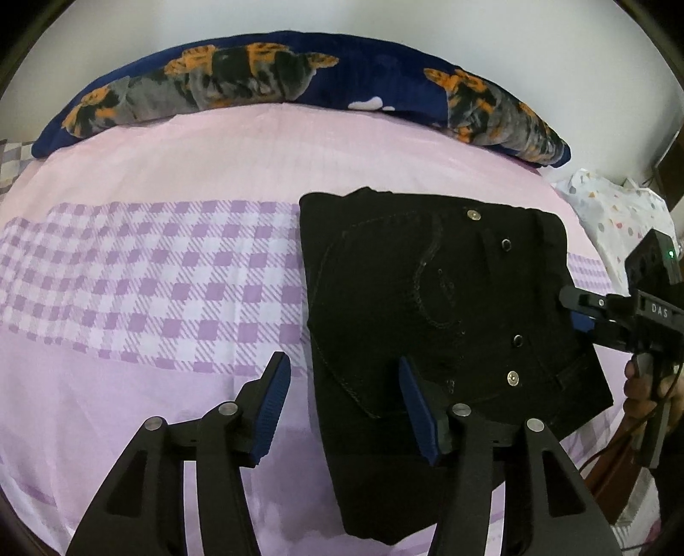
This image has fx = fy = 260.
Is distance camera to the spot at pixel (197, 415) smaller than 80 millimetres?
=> nope
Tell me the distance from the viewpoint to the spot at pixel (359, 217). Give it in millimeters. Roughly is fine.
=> 176 millimetres
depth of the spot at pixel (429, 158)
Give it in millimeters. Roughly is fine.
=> 311 millimetres
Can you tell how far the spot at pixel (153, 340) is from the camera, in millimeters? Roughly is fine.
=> 133 millimetres
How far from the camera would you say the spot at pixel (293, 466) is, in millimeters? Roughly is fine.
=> 118 millimetres
